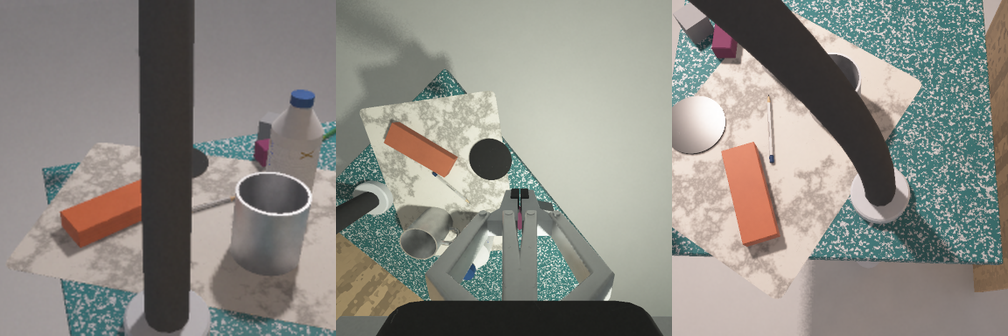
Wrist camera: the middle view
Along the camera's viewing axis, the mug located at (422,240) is 19.1 in out.
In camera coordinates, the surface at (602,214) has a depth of 50.3 in.
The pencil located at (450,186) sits 18.4 in from the camera.
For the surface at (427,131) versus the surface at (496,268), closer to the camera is the surface at (427,131).
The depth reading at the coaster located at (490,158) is 17.2 in.
